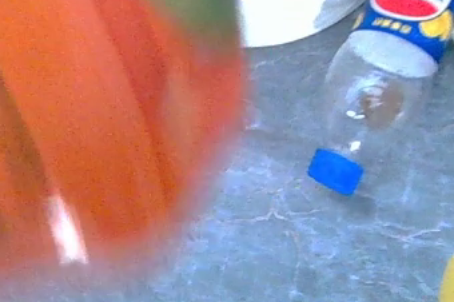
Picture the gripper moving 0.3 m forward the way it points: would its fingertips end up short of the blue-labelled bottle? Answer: No
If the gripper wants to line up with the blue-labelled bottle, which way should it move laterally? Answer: Right
